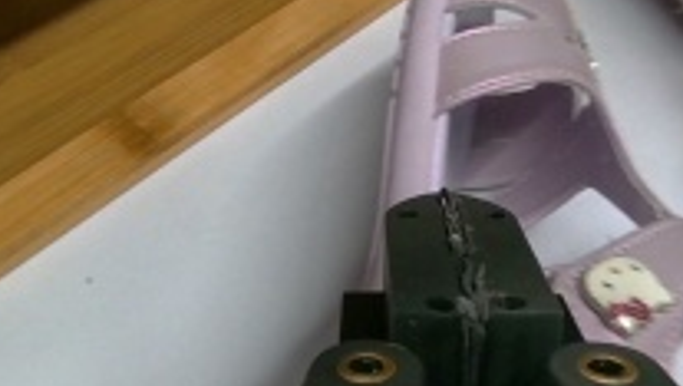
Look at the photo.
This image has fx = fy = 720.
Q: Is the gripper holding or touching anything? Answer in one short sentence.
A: The black gripper is right up against or just over the light purple shoe, but it doesn't clearly have hold of anything.
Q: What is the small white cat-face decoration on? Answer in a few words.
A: on the light purple shoe
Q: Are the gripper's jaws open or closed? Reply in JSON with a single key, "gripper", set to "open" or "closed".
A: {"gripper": "closed"}
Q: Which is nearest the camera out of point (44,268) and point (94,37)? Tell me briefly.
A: Point (44,268), it seems.
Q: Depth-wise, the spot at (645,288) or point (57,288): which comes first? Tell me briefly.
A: The spot at (645,288) is closer to the camera.
